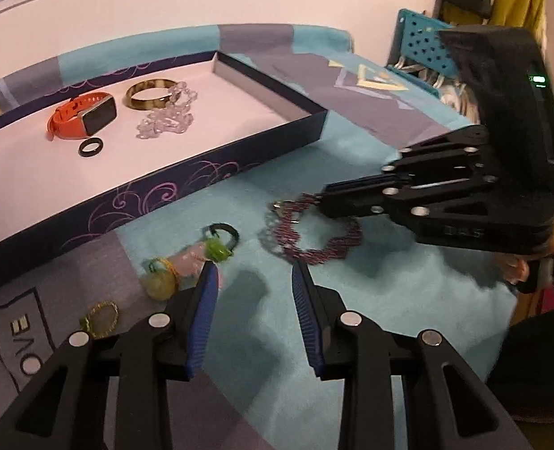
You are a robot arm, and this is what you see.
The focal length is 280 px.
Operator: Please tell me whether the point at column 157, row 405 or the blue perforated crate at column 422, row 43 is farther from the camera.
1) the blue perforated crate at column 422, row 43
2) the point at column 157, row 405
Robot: 1
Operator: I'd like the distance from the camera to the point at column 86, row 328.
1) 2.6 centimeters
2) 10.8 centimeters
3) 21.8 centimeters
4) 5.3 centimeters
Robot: 2
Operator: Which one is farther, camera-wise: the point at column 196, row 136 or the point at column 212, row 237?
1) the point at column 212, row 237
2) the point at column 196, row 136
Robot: 2
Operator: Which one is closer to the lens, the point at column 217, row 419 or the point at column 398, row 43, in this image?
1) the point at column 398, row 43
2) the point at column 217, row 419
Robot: 2
